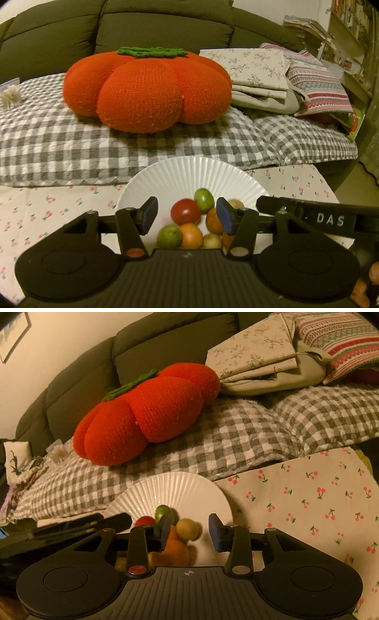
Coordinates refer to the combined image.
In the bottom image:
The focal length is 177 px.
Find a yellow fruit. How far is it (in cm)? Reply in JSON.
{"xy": [188, 529], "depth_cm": 20.2}
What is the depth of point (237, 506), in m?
0.234
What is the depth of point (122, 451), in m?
0.279
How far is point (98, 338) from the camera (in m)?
0.691
